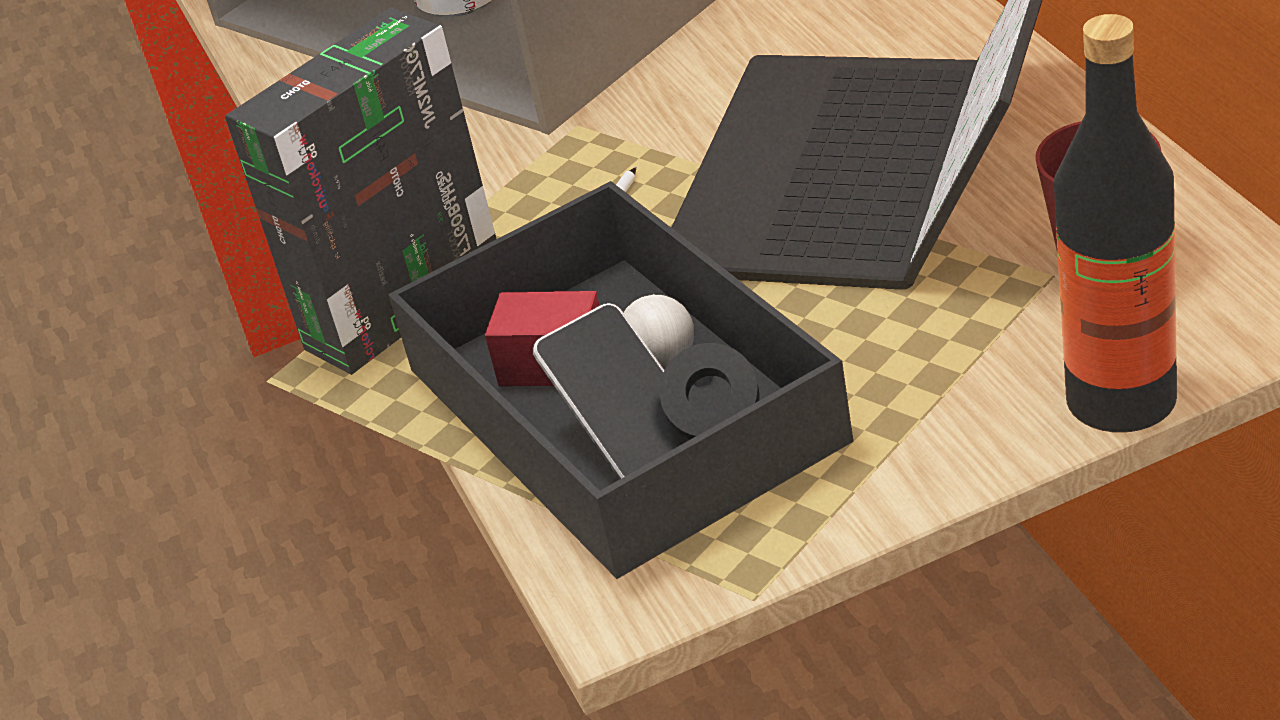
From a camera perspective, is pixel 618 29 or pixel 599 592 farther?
pixel 618 29

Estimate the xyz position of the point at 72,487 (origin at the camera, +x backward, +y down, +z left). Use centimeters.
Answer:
(-313.2, 18.2, 81.1)

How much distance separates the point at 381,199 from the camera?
1652 mm

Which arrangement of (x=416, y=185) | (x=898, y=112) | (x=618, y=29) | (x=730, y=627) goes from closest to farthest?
(x=730, y=627), (x=416, y=185), (x=898, y=112), (x=618, y=29)

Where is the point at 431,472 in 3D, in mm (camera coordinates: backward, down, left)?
(-3028, 155, 288)

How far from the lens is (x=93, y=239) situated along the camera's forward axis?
3618 millimetres

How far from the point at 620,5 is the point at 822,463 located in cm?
57.4

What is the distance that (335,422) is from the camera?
123.87 inches

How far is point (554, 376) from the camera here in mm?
1547

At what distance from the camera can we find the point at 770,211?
1748mm

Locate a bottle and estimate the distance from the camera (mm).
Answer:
[1116,249], 1404 mm

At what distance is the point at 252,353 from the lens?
3292 mm

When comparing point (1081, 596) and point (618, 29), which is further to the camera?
point (1081, 596)

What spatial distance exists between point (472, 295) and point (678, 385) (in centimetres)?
22.6

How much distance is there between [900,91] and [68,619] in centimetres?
156.3

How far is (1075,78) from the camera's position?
184.2 centimetres

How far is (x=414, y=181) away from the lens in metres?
1.67

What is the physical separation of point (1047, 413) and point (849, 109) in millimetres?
409
